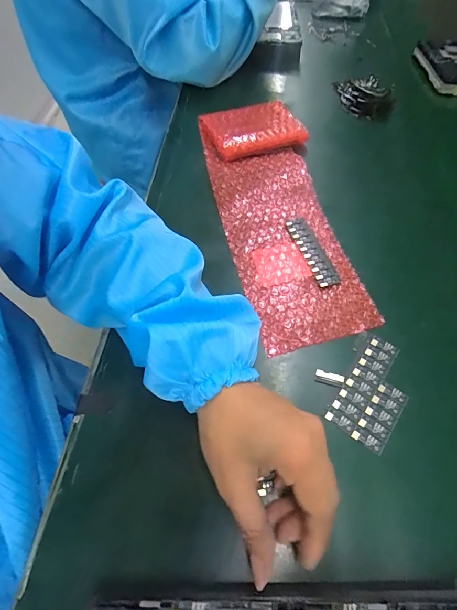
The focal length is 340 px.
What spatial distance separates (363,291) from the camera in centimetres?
33.4

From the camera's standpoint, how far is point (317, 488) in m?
0.189

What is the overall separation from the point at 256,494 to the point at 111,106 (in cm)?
72.4

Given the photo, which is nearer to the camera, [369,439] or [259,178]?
[369,439]

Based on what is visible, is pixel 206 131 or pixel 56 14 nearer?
pixel 206 131

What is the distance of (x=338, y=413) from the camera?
0.278 metres

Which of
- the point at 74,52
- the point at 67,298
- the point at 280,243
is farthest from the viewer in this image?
the point at 74,52

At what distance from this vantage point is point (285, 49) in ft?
1.940

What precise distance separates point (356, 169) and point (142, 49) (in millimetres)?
367

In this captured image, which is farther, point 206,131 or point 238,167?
point 206,131

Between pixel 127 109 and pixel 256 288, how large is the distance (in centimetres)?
56.1

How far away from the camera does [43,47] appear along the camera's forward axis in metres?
0.603

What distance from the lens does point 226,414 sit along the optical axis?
0.221m

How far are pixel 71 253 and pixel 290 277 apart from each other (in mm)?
202

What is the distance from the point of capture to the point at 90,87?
645 mm

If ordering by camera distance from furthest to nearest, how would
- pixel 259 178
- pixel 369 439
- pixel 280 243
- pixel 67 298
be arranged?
pixel 259 178
pixel 280 243
pixel 67 298
pixel 369 439

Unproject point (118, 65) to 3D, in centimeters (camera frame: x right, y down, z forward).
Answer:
(-19.3, -42.5, 61.2)

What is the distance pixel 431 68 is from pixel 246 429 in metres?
0.708

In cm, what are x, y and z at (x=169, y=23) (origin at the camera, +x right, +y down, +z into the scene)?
(-8.0, -39.1, 47.1)

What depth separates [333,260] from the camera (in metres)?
0.357

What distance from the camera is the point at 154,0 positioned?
0.453m

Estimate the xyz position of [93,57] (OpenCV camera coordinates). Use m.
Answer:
(-0.233, -0.429, 0.603)

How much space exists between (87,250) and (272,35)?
1.869 ft
